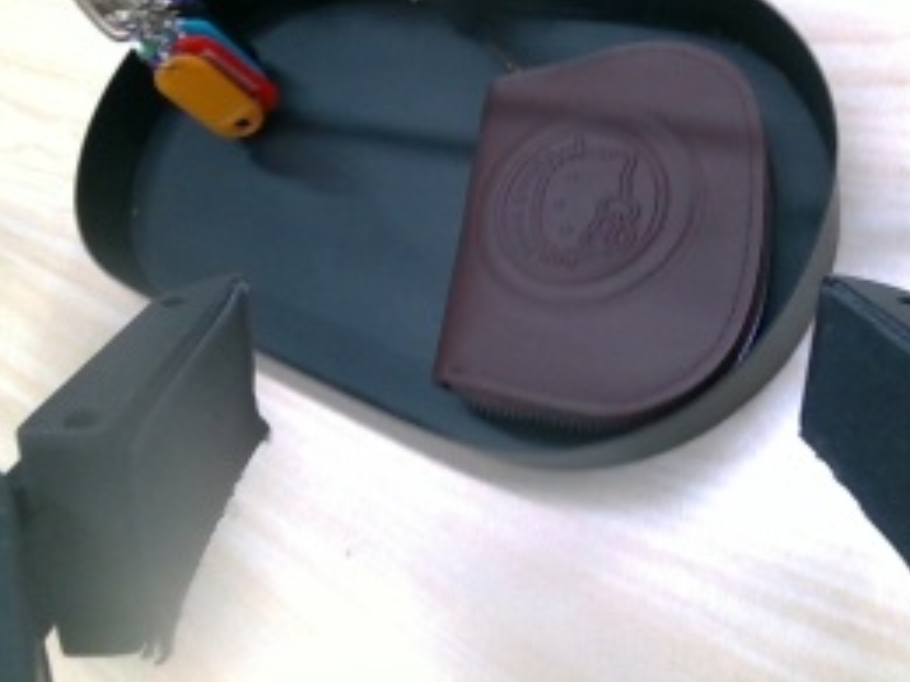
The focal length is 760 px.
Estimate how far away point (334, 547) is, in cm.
23.2
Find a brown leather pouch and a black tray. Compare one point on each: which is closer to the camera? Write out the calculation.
Brown leather pouch: pixel (607, 274), depth ≈ 19.5 cm
Black tray: pixel (316, 208), depth ≈ 28.7 cm
Depths: 19.5 < 28.7
Answer: brown leather pouch
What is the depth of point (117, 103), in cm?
33.3
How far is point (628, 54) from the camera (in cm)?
21.8
